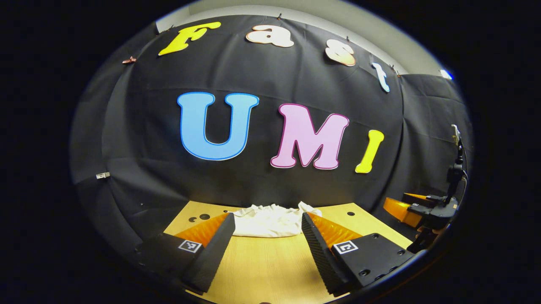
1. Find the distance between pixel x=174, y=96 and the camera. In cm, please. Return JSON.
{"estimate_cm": 41}
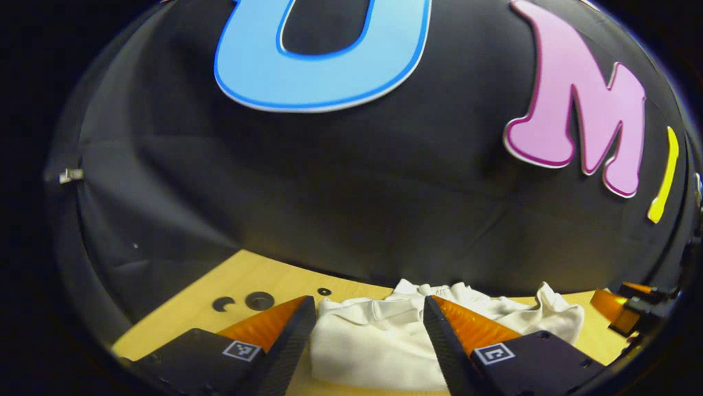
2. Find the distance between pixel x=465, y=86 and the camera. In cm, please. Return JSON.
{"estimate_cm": 18}
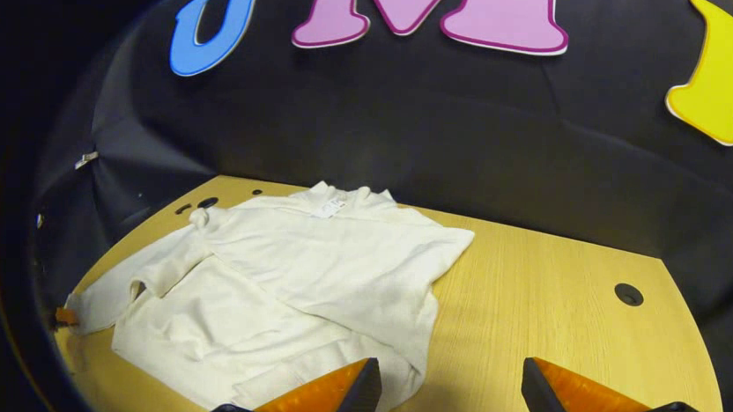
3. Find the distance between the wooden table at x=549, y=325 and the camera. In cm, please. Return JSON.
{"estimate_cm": 25}
